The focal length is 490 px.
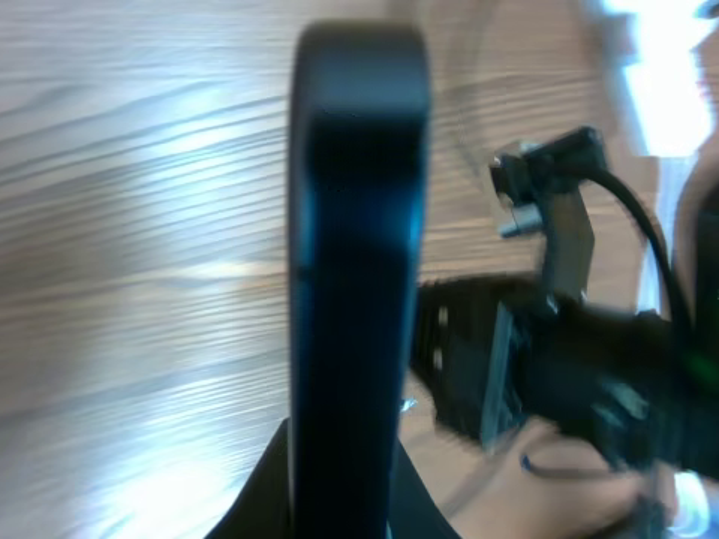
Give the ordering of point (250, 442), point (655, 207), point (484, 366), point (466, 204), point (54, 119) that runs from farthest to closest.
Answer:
point (655, 207) → point (466, 204) → point (250, 442) → point (54, 119) → point (484, 366)

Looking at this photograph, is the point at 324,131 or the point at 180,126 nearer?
the point at 324,131

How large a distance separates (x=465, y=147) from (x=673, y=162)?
274 millimetres

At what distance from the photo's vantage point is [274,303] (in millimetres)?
354

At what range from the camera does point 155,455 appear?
32.6cm

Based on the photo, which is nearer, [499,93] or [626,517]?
[499,93]

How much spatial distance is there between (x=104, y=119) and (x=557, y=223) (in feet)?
0.859

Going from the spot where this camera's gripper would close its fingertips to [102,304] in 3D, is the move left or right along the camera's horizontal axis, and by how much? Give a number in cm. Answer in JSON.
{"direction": "left", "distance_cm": 15.5}

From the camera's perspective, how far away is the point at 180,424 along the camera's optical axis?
1.089ft

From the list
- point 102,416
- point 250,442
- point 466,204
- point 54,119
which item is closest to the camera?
point 54,119

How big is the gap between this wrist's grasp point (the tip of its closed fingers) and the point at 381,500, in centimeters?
3.6

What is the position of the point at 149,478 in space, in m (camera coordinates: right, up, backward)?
(-0.147, -0.146, -0.326)

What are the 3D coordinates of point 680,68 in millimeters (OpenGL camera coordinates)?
(309, 195, -497)

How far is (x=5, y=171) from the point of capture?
0.862 ft

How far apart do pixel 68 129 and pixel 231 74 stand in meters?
0.108

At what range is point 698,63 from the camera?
0.553 meters

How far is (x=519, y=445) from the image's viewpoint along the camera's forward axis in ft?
1.638

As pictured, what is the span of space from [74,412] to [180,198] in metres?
0.155

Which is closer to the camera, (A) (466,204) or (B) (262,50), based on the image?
(B) (262,50)

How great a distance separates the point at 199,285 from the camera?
326 mm

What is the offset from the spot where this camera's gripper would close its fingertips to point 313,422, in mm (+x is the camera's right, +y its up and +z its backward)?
(4, 16, 40)

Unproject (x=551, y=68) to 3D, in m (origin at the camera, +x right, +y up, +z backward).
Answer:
(0.172, 0.182, -0.454)

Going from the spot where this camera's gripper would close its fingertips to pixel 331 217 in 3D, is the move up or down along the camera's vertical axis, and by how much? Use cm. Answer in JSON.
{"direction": "up", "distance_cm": 3.9}

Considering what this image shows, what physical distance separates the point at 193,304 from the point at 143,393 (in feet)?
0.224

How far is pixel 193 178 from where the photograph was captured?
0.314 m

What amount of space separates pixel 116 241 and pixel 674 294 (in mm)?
288

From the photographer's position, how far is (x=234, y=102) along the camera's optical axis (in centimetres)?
32.0
